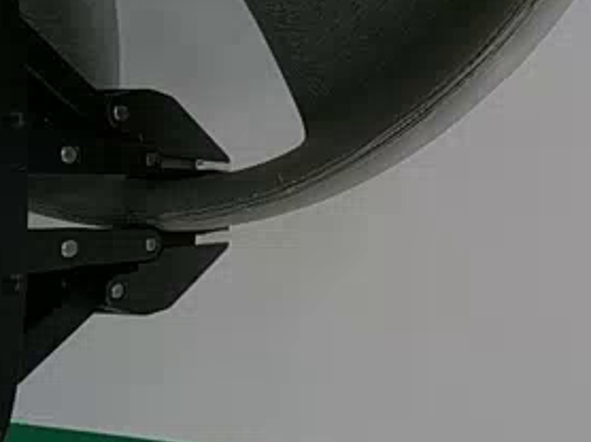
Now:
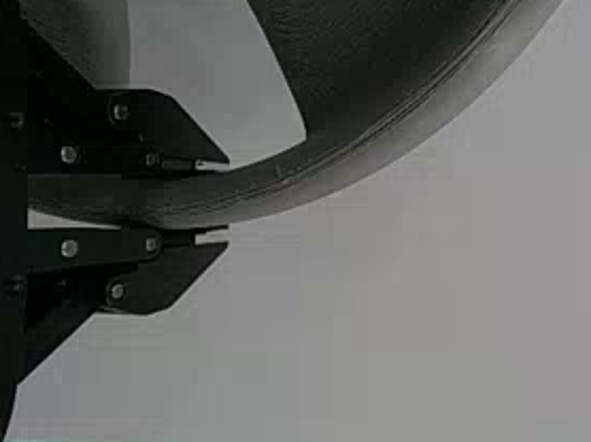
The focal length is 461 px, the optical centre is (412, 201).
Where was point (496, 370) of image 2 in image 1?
[479, 383]
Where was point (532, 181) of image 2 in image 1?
[534, 202]
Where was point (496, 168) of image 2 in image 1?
[500, 186]
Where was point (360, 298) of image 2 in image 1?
[352, 301]
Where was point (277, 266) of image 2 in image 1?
[270, 262]
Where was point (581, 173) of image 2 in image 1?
[582, 199]
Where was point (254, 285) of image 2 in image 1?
[244, 279]
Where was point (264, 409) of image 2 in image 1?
[244, 402]
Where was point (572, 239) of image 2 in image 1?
[567, 262]
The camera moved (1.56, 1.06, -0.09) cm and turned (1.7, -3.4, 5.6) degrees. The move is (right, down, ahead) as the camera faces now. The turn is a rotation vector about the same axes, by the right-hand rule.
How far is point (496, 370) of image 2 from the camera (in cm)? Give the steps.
In image 1: (479, 383)
Lens distortion: small
With the camera's turn undone = (479, 383) rotated by (-1.7, 3.4, -5.6) degrees = (527, 392)
Disparity in x = 527 − 496 = 31 px
Pixels from centre = 527 − 412 = 115 px
Depth = (focal length × move right − pixels from centre × move ahead) ÷ disparity = (461 × 1.56 − 115 × (-0.09)) ÷ 31 = (719.16 − (-10.35)) ÷ 31 = 729.51 ÷ 31 = 23.5 cm
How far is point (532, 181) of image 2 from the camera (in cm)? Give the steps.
In image 1: (534, 202)
Lens distortion: small
With the camera's turn undone = (534, 202) rotated by (-1.7, 3.4, -5.6) degrees = (564, 202)
Disparity in x = 564 − 532 = 32 px
Pixels from centre = 564 − 412 = 152 px
Depth = (focal length × move right − pixels from centre × move ahead) ÷ disparity = (461 × 1.56 − 152 × (-0.09)) ÷ 32 = (719.16 − (-13.68)) ÷ 32 = 732.84 ÷ 32 = 22.9 cm
